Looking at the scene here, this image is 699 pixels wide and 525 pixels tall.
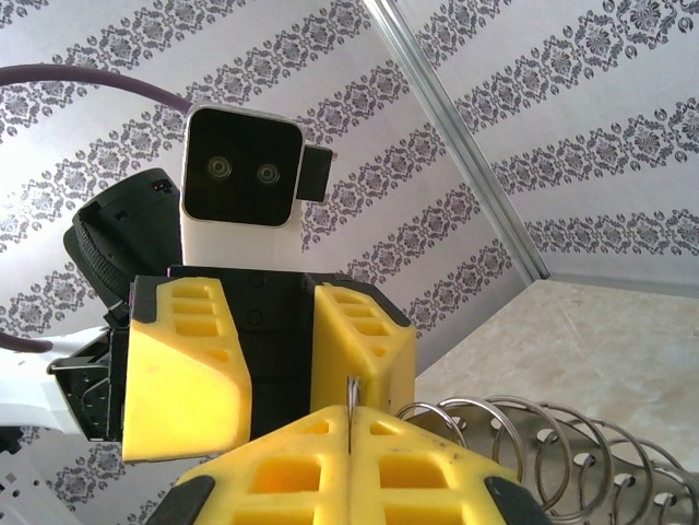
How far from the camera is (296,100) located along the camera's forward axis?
758mm

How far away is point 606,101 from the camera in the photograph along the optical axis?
53.7 centimetres

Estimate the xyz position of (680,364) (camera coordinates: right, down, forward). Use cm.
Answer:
(36.4, 10.7, 46.7)

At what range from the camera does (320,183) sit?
17.9 cm

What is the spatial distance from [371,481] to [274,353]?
114 mm

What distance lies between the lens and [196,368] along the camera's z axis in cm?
9.5

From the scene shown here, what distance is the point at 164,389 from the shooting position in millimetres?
98

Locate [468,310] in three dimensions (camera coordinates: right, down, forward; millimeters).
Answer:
(238, 87, 866)

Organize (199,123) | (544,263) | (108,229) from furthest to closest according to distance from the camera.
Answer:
(544,263) > (108,229) > (199,123)

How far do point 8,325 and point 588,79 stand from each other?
90.9 cm

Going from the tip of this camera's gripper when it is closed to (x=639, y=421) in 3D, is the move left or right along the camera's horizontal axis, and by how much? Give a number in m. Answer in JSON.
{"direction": "right", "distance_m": 0.298}

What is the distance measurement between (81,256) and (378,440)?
0.23 m

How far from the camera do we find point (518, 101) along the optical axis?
66.1 cm

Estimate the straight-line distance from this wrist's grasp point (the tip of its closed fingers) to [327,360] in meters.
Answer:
0.05

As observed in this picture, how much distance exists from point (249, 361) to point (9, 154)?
715mm

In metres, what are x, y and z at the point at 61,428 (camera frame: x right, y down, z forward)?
(-0.185, 0.104, 0.273)

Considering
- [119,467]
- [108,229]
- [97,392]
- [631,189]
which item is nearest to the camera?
[108,229]

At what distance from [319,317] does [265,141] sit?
7.0 centimetres

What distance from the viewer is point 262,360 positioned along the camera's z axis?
6.68 inches

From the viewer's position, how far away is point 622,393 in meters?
0.48

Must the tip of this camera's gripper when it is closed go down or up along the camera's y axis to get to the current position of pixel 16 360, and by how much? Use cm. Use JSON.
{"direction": "down", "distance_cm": 2.8}

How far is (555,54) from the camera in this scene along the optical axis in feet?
1.83

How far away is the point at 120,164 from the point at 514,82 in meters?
0.63

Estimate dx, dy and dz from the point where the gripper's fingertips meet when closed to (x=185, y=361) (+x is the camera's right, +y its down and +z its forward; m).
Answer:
(-0.038, -0.014, 0.003)

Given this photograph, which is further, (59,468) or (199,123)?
(59,468)

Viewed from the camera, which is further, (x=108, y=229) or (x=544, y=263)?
(x=544, y=263)

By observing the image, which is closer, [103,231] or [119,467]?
[103,231]
